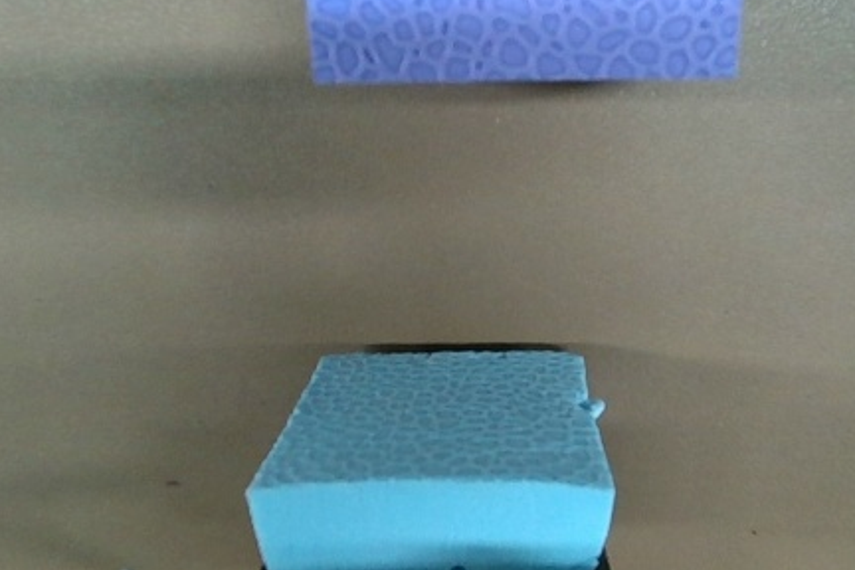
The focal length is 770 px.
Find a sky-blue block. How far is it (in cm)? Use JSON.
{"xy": [432, 497], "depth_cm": 12.7}
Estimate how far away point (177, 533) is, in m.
0.196
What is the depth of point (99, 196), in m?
0.168
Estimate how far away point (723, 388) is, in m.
0.174
